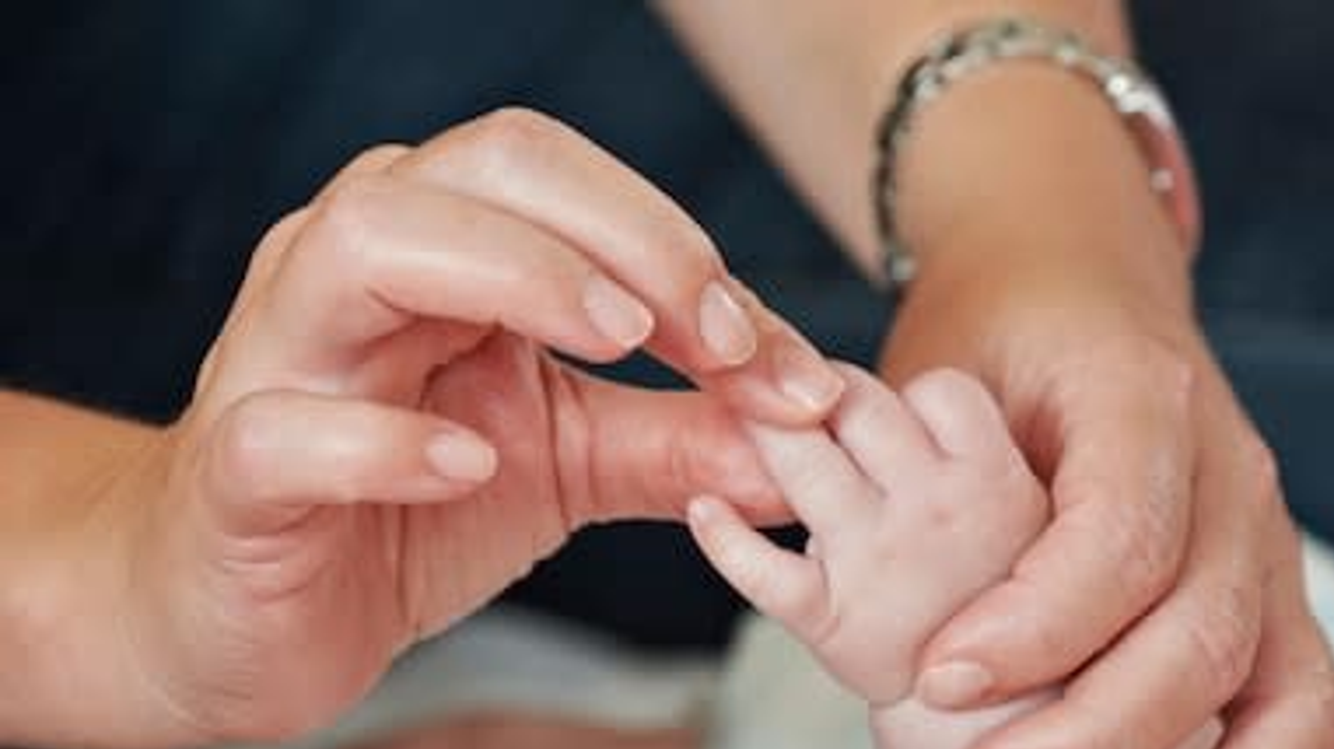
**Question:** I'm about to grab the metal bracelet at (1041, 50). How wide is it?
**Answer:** About 2.3 in, judging by the image.

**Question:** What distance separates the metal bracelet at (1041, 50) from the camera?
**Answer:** Depth: 28.3 in.

